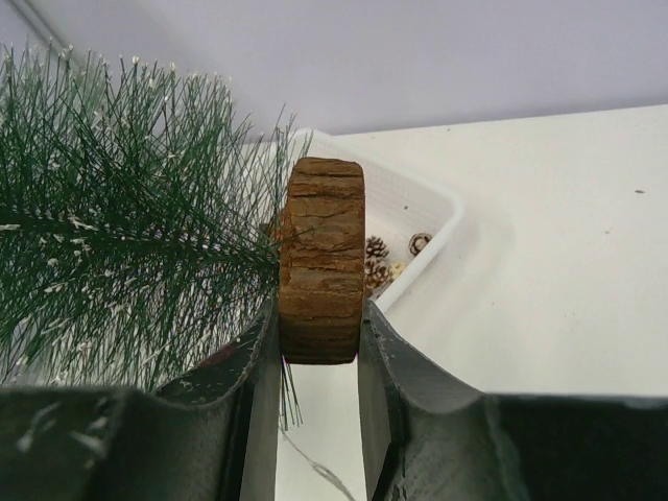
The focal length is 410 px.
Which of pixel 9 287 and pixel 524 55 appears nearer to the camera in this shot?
pixel 9 287

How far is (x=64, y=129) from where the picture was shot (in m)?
0.15

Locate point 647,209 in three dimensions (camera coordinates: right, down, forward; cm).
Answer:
(42.9, -6.1, 55.3)

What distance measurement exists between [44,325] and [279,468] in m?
0.42

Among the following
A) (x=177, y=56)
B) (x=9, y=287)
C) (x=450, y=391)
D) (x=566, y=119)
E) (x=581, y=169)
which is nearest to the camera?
(x=450, y=391)

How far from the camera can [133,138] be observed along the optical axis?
15.5 cm

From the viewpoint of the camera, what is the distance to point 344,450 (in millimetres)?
486

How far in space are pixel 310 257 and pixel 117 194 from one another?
0.09 metres

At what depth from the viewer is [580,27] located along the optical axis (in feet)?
1.94

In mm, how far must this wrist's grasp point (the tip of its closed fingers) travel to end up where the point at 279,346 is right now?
50

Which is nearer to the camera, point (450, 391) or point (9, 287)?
point (450, 391)

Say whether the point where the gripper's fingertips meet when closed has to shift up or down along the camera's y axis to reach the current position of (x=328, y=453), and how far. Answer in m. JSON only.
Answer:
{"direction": "down", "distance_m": 0.220}

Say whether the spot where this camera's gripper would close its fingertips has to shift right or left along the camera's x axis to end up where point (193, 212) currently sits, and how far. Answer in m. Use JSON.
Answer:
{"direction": "left", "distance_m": 0.051}

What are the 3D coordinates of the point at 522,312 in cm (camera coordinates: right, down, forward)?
(24.1, 7.5, 52.1)

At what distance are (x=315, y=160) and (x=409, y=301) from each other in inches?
17.92

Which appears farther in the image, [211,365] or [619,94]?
[619,94]

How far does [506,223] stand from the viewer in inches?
23.69

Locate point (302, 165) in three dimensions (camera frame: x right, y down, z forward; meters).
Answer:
(-0.011, -0.030, 0.141)

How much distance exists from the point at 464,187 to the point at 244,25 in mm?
459

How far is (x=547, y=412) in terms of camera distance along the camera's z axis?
0.108ft

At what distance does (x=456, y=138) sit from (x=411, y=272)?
14.44 inches

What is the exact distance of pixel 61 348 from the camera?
15.9cm

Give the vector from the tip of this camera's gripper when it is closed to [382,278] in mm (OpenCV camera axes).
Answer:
(71, 13, 417)

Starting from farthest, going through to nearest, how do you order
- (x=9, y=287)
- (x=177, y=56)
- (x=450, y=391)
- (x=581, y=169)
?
(x=177, y=56) → (x=581, y=169) → (x=9, y=287) → (x=450, y=391)

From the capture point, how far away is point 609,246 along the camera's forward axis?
537 mm

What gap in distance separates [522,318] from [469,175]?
26.5 cm

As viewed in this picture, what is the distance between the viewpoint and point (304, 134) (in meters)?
0.69
